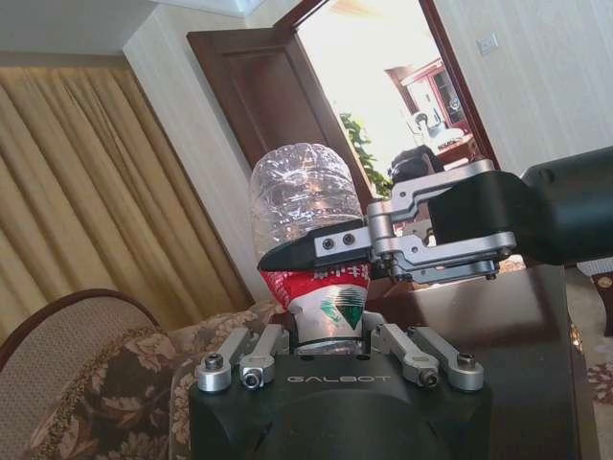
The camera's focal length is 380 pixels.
**Question:** is pixel column 458, row 58 nearer to camera compared to pixel column 73, row 370
(Y/N)
**Answer:** N.

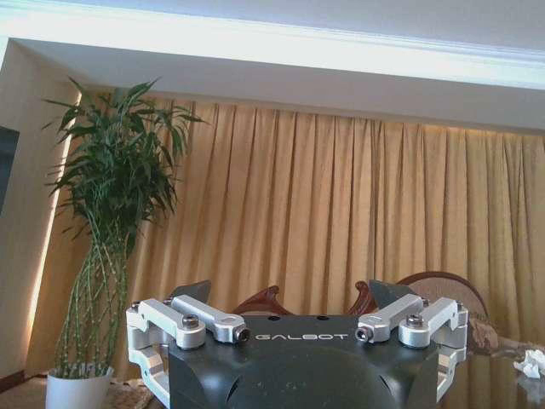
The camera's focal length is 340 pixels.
**Question:** is pixel column 490, row 66 nearer to camera compared to pixel column 464, row 389
(Y/N)
**Answer:** N.

